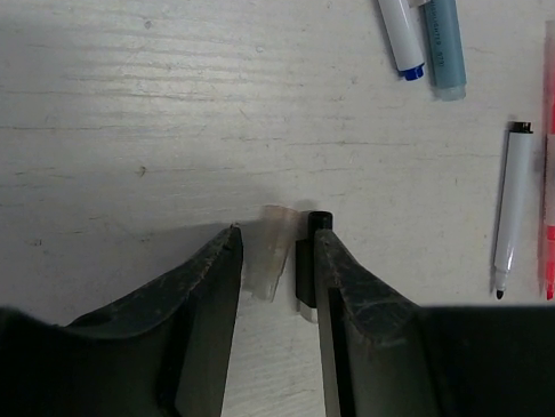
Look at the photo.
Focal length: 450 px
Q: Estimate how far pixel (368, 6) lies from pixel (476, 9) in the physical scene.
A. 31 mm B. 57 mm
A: B.
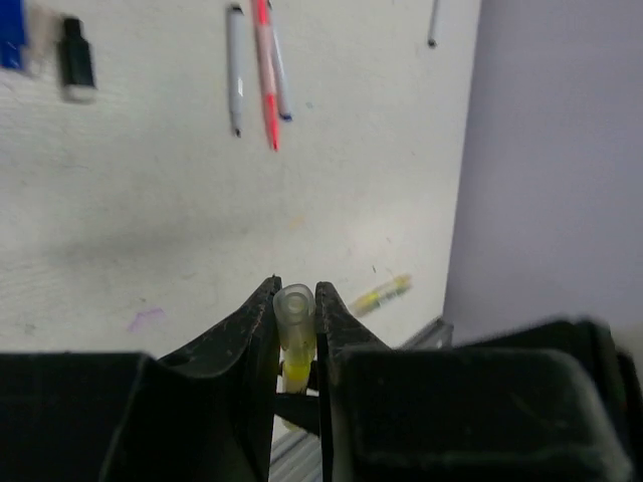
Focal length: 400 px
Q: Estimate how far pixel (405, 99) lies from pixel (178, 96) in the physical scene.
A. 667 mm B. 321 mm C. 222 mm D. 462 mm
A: B.
